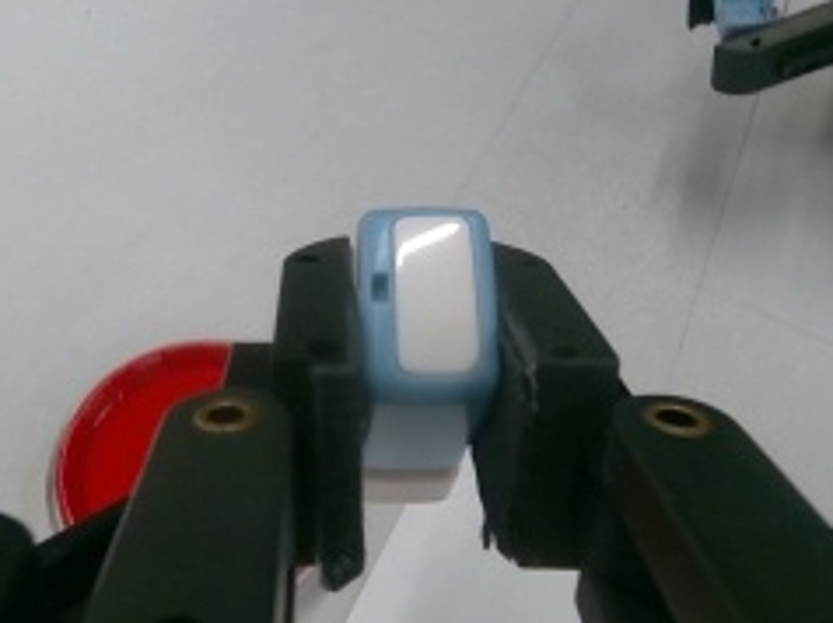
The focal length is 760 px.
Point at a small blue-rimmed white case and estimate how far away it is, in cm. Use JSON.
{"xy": [425, 267], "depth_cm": 9.8}
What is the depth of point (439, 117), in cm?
31.0
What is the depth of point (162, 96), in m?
0.30
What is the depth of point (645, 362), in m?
0.25
